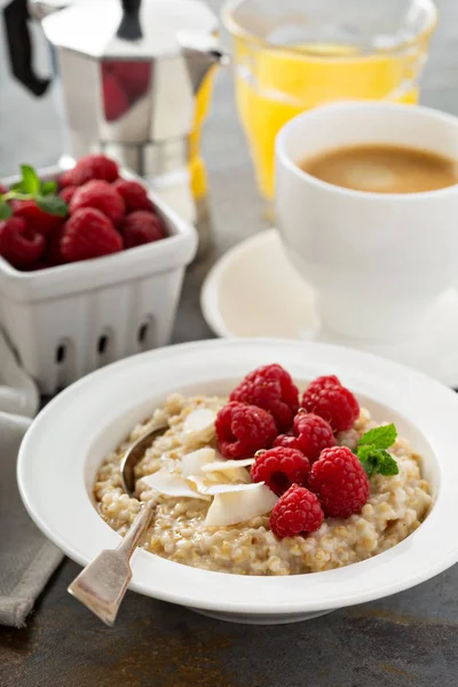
Query: Need depth of the coconut flake seen at (241, 505) from the camera. Measure in mm.
Result: 628
Query: How far apart, point to point, are the red raspberry seen at (270, 394) and the coconut flake seen at (241, 505), in mm?
Result: 64
Query: Depth to the mint sprig garnish seen at (378, 451), please. Measure in mm.
Result: 651
Query: Say the depth of the red raspberry seen at (270, 394). Measure in mm.
Result: 674
Query: how far away is the metal spoon from the camera in this shot
Measure in mm.
Result: 593
